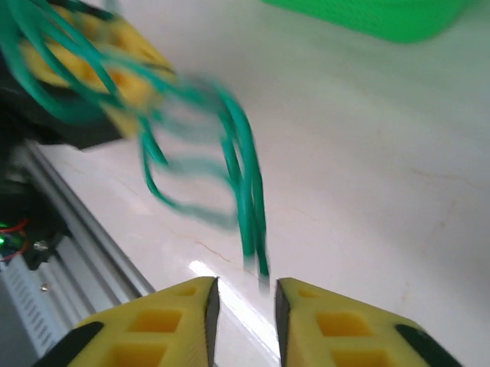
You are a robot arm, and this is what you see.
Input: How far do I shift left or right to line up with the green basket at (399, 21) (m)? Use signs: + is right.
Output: 0.106
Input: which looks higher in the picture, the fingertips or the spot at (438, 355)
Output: the fingertips
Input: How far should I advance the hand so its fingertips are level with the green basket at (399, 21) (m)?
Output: 0.171
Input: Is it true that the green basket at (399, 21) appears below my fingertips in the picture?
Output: no
